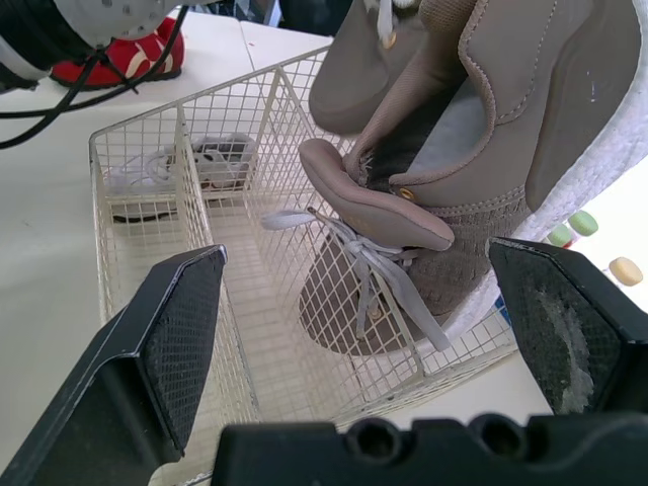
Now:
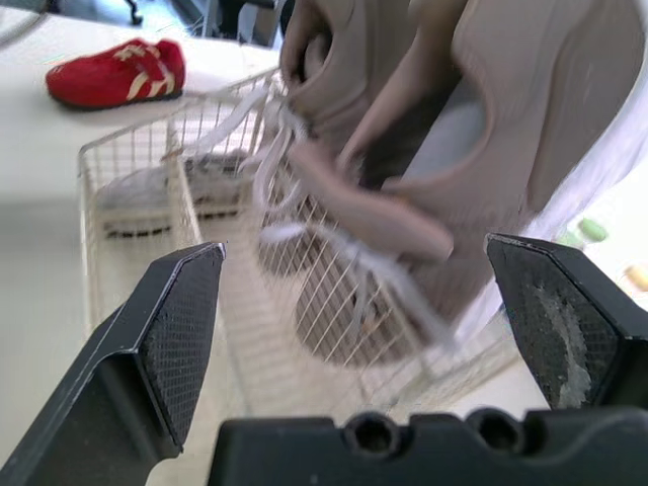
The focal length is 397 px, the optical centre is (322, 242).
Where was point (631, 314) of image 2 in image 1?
on the gripper
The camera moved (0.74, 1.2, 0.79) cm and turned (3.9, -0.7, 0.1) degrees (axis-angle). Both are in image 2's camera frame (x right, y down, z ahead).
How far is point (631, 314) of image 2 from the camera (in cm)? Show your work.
Same point in image 1: it moves with the camera, so can't triangulate
Estimated depth ~ 6.3 cm
